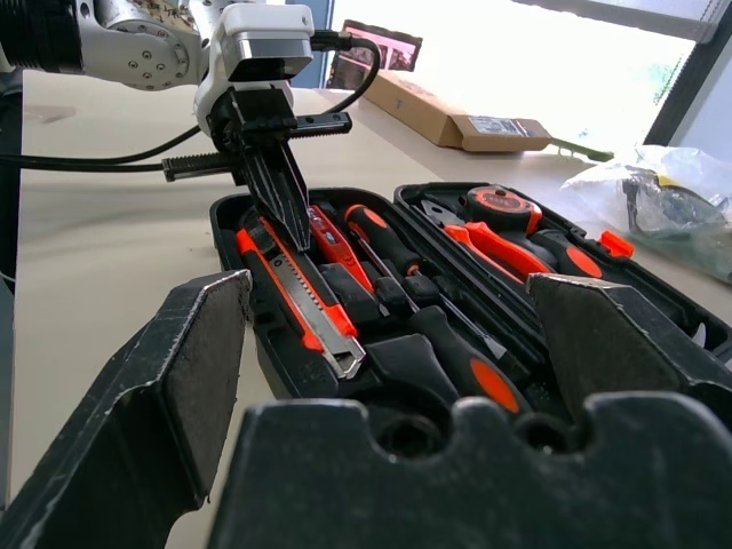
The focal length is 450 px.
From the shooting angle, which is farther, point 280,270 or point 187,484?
point 280,270

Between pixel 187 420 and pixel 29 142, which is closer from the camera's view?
pixel 187 420

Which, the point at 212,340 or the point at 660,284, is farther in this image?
the point at 660,284

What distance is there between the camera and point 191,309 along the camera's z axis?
70mm

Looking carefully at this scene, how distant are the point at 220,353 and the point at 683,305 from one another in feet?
1.13

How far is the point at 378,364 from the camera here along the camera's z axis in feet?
0.72

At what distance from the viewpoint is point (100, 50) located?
27.7 cm

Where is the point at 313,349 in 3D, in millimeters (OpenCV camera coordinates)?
(-23, 38, 220)

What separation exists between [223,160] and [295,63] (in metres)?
0.09

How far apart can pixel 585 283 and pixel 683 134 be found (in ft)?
3.40

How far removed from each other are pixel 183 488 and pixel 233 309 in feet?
0.12

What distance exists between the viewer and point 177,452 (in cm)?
6.2

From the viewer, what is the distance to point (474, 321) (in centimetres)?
27.2

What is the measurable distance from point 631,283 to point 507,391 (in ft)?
0.61

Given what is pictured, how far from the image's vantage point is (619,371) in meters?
0.07

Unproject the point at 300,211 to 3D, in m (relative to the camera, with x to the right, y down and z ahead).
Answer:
(-0.037, -0.037, 0.279)

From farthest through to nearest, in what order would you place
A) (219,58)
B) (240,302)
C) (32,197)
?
(32,197)
(219,58)
(240,302)

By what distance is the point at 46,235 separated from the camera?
0.956ft

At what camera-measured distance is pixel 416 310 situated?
270 millimetres

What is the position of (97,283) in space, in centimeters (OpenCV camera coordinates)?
(-15.5, 0.7, 26.4)

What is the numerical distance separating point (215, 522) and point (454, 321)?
0.24 meters

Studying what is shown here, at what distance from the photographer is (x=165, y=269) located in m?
0.28

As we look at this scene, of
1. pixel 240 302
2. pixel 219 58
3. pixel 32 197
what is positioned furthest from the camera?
pixel 32 197
